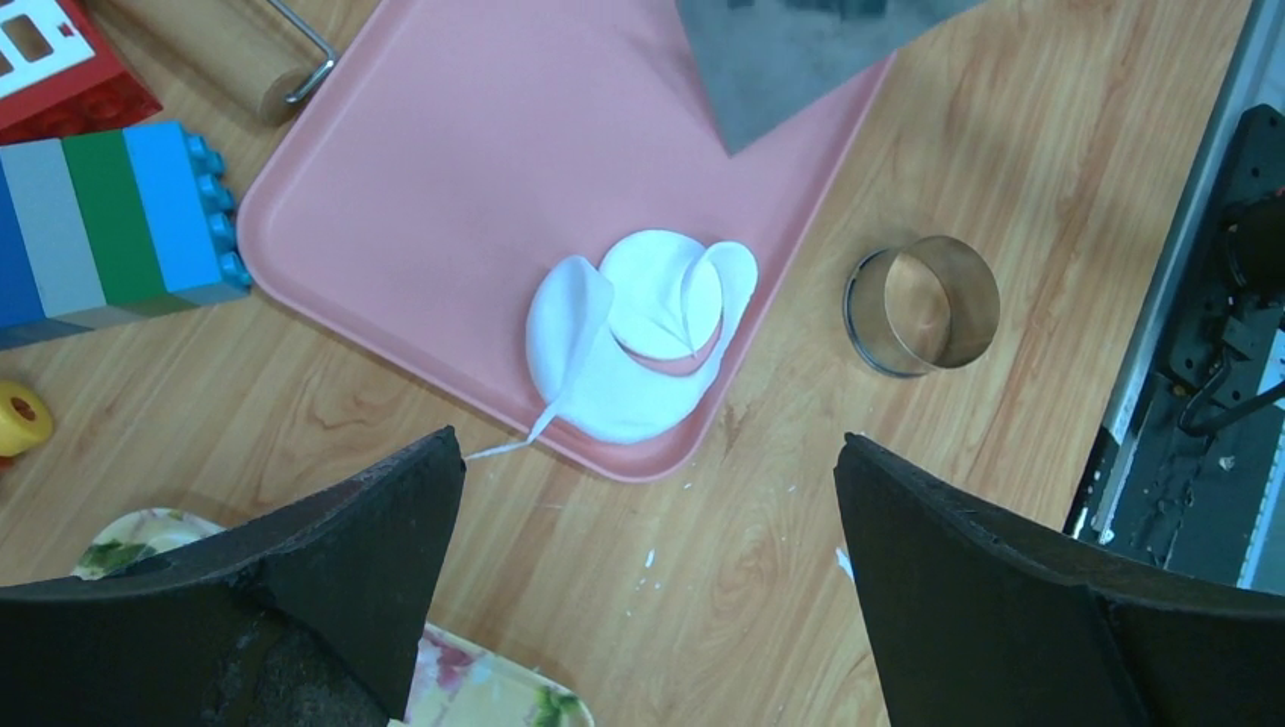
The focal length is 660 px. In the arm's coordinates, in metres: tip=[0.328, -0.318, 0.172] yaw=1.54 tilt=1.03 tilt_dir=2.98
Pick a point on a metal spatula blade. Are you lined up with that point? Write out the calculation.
Metal spatula blade: at (778, 49)
Spot straight below the gripper: (579, 448)
Offset right in the picture ≈ 0.083 m
Offset up in the picture ≈ 0.184 m
Picture right, in the arm's axes = (cos(yaw), sin(yaw)) = (cos(1.54), sin(1.54)) = (0.031, 1.000)
Picture up, in the arm's axes = (-sin(yaw), cos(yaw)) = (-1.000, 0.031)
Move = offset right · picture right + offset up · picture up = 0.083 · (0.031, 1.000) + 0.184 · (-1.000, 0.031) = (-0.181, 0.089) m
New position = tip + move = (0.328, -0.318) + (-0.181, 0.089) = (0.147, -0.229) m
Length of the move = √((-0.181)² + 0.089²) = 0.202 m
Lined up (within 0.02 m)? 0.202 ≥ 0.02, so no
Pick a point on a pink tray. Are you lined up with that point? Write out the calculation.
Pink tray: at (502, 140)
Spot straight below the gripper: (579, 448)
Offset right in the picture ≈ -0.039 m
Offset up in the picture ≈ 0.144 m
Picture right, in the arm's axes = (cos(yaw), sin(yaw)) = (cos(1.54), sin(1.54)) = (0.031, 1.000)
Picture up, in the arm's axes = (-sin(yaw), cos(yaw)) = (-1.000, 0.031)
Move = offset right · picture right + offset up · picture up = -0.039 · (0.031, 1.000) + 0.144 · (-1.000, 0.031) = (-0.145, -0.035) m
New position = tip + move = (0.328, -0.318) + (-0.145, -0.035) = (0.183, -0.353) m
Length of the move = √((-0.145)² + (-0.035)²) = 0.149 m
Lined up (within 0.02 m)? 0.149 ≥ 0.02, so no
